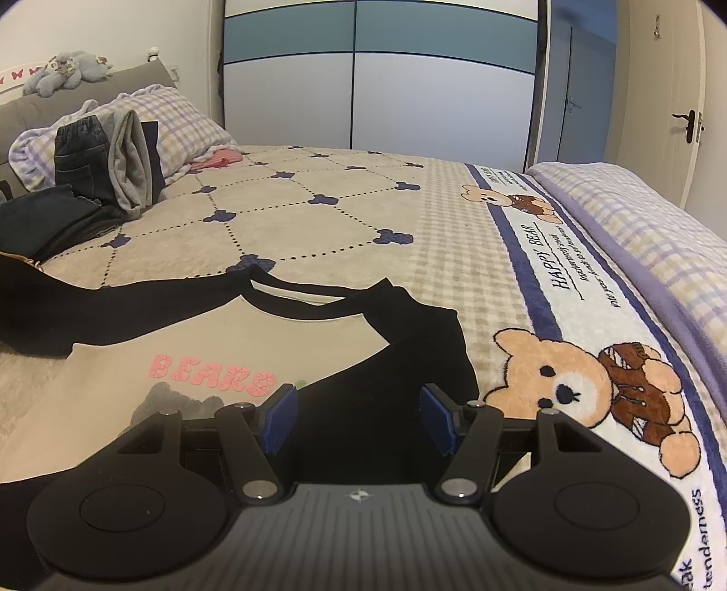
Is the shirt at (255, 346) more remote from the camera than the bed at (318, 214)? No
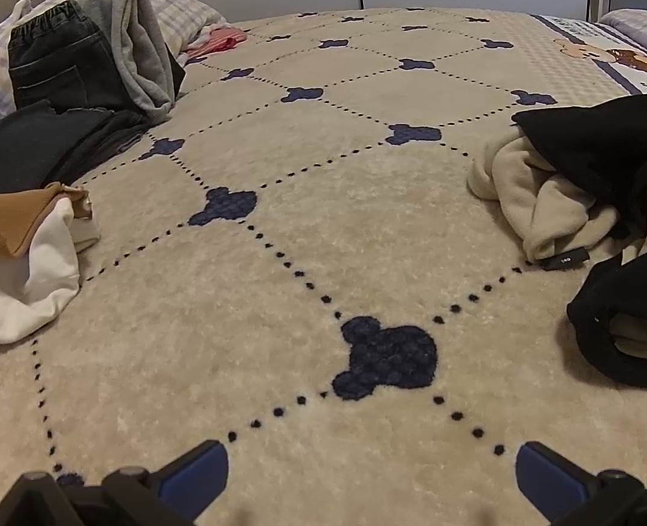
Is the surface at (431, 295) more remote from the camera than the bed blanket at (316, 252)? No
